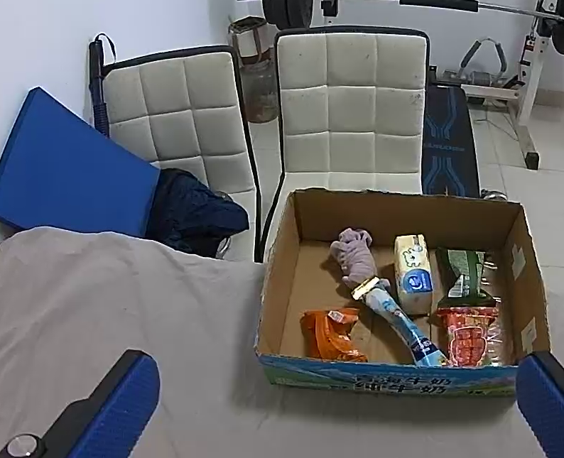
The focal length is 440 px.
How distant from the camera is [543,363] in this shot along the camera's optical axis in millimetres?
88

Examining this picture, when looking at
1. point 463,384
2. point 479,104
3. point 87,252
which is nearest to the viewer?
point 463,384

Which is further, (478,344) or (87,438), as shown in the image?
(478,344)

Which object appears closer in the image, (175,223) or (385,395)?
(385,395)

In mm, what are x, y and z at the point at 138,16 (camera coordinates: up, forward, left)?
(615, 1132, 437)

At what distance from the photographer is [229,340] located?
0.571 m

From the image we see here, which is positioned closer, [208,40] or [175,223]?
[175,223]

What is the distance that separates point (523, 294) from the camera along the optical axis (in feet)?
1.634

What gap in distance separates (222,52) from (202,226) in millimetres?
414

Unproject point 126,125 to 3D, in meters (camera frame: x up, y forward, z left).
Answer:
(0.262, 1.056, 0.403)

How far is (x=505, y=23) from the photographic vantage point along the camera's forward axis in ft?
5.570

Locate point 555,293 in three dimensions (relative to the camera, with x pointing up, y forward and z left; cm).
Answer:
(-9.7, 54.8, -39.7)

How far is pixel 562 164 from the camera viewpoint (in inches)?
67.81

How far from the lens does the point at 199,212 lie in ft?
3.493

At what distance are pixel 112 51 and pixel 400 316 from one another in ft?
3.098

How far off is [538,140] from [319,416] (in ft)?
6.329

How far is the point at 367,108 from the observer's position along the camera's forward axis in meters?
1.069

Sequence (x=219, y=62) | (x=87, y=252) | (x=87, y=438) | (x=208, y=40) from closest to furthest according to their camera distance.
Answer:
(x=87, y=438) → (x=87, y=252) → (x=219, y=62) → (x=208, y=40)

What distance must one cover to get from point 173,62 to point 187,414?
0.792m

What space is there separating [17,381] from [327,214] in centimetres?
53.1

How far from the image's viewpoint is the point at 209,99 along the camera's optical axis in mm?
1025

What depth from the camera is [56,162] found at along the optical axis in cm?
82.3

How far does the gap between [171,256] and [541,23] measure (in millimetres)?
1745
